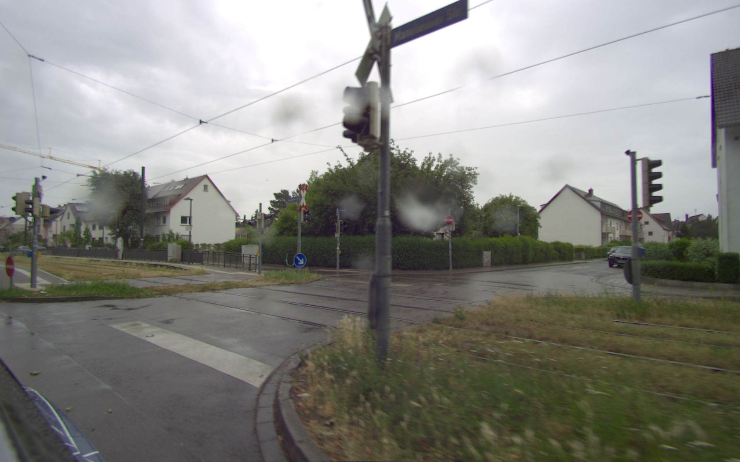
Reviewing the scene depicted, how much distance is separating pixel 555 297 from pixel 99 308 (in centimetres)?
1050

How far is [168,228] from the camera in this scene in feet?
182

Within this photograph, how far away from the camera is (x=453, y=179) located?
25151 millimetres

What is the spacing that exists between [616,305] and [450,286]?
18.0ft

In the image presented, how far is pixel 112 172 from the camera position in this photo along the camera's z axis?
55336 millimetres

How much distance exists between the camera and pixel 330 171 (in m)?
27.6

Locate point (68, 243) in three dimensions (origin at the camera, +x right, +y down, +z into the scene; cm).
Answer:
(-5176, 243, 6724)

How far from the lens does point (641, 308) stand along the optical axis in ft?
27.2

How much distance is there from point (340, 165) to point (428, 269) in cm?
875

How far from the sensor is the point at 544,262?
34388 mm

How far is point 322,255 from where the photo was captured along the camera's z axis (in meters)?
26.9

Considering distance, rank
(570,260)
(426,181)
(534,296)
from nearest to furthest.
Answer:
1. (534,296)
2. (426,181)
3. (570,260)

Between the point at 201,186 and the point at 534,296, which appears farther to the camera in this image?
the point at 201,186

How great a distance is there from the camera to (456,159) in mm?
25170

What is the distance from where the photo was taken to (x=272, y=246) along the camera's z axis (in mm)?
30921

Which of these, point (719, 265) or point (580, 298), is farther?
point (719, 265)

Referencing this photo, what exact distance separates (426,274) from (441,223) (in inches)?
193

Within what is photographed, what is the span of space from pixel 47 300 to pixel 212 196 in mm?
53520

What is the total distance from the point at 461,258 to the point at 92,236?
7850 cm

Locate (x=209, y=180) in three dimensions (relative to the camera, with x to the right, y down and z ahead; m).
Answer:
(-24.12, -7.42, 60.04)

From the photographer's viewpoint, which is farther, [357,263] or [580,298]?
[357,263]

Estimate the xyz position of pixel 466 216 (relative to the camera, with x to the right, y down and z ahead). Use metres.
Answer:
(7.51, -0.95, 28.25)

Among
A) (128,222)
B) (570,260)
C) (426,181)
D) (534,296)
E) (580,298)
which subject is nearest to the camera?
(580,298)
